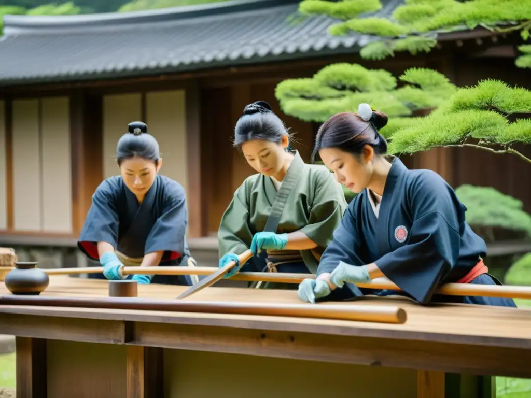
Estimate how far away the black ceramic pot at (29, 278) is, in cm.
360.2
